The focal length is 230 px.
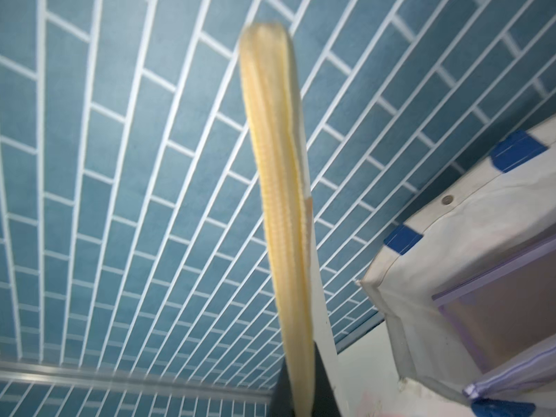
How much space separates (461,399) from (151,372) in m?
0.772

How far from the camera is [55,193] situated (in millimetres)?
351

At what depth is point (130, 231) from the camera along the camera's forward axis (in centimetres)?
39.5

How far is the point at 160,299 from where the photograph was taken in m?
0.501

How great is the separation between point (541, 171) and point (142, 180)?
1.572ft

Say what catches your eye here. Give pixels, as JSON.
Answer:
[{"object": "purple pouch", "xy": [538, 288]}]

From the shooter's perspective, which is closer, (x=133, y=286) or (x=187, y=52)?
(x=187, y=52)

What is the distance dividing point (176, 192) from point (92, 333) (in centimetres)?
43.8

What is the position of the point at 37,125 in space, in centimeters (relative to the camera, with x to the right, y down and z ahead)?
(-27.9, -9.0, 30.1)

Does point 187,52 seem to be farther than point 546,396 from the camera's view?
Yes

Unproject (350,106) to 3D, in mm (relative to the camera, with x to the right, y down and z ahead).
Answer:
(94, -120, 293)

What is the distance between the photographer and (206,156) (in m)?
0.327

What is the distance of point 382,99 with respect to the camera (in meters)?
0.290

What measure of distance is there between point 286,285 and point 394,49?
11.71 inches

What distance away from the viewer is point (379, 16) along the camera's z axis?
24.4 cm

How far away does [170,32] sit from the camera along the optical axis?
25.2 centimetres

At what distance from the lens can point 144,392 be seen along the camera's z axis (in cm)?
68.6

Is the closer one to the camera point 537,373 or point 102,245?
point 537,373
